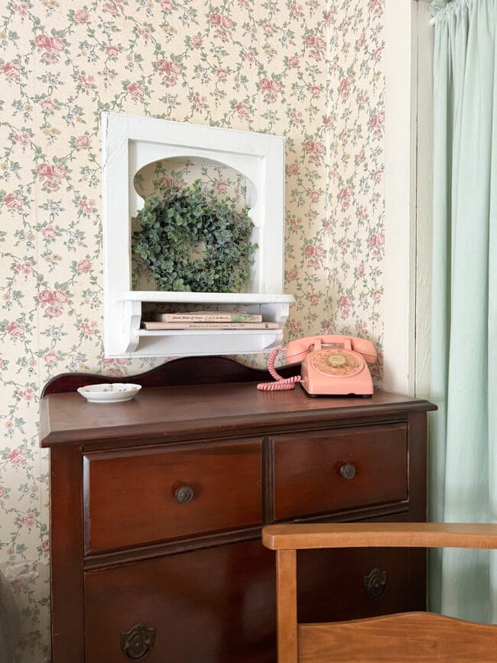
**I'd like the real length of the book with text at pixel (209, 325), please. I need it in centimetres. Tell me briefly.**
Estimated 32 cm.

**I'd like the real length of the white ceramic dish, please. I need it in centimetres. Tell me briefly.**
Estimated 13 cm.

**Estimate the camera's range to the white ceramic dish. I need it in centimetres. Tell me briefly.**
Somewhere near 150 cm.

